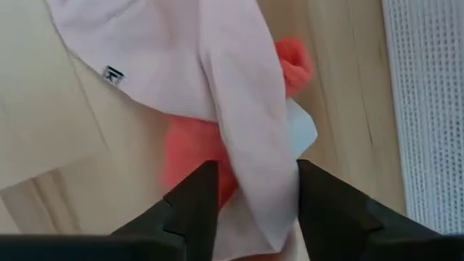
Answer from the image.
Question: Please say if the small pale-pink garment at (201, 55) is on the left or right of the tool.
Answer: left

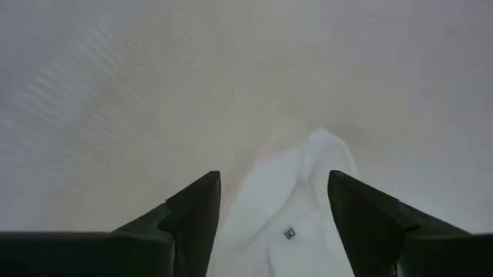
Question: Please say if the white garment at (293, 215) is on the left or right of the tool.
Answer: right

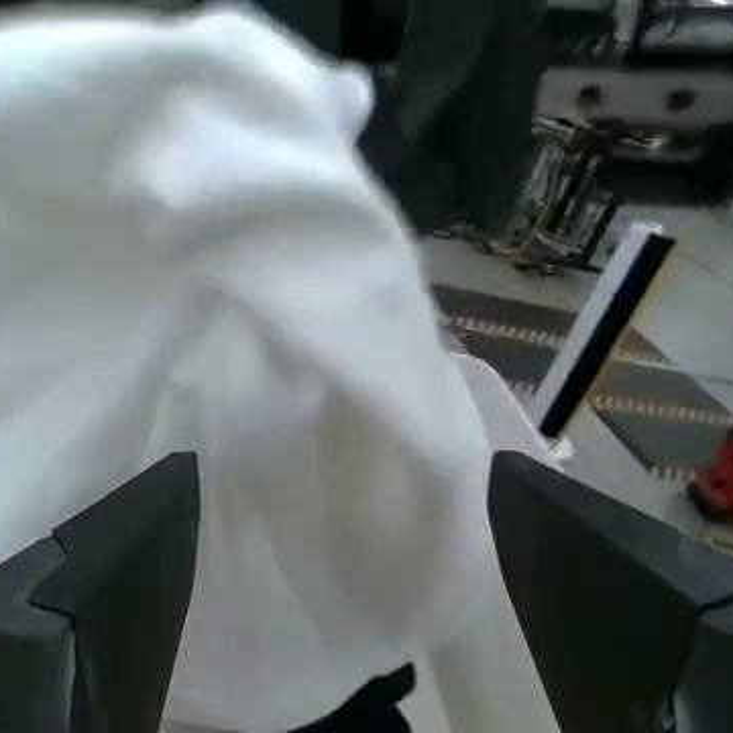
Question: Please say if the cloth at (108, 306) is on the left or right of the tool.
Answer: left

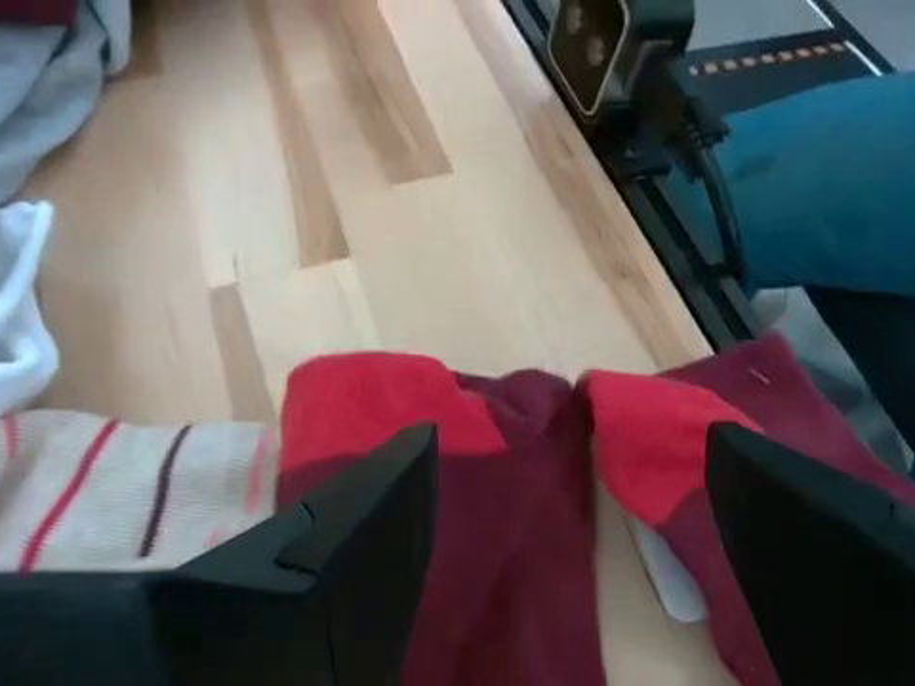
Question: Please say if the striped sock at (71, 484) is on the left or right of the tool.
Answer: left

